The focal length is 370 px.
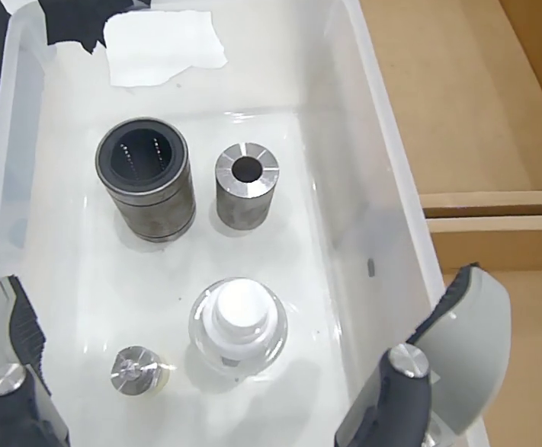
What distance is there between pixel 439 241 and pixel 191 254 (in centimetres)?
15.2

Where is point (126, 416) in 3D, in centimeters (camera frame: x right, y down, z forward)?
(-8.8, 11.7, 20.2)

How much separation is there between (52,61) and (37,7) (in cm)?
3.4

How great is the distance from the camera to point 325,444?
0.212m

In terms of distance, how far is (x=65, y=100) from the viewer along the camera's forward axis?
254 millimetres

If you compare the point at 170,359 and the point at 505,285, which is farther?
the point at 505,285

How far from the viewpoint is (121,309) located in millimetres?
227

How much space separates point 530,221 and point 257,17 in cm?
19.3

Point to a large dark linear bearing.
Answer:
(145, 179)

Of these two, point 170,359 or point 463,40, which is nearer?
point 170,359

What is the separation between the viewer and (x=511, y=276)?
263 mm

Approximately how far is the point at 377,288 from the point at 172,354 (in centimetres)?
13.0

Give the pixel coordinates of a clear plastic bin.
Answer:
[358, 94]

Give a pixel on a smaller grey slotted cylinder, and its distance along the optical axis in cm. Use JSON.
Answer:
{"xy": [245, 185], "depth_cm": 21.5}

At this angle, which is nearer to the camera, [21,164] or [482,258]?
[21,164]

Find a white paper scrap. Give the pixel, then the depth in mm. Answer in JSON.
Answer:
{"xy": [164, 47], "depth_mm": 234}

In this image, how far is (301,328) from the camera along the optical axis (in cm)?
23.7

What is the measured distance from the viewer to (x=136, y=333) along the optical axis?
0.222 m

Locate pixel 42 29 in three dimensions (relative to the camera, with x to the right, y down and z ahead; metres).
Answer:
(-0.135, -0.116, 0.204)

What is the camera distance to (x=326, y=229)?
0.264 metres

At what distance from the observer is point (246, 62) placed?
25.6cm
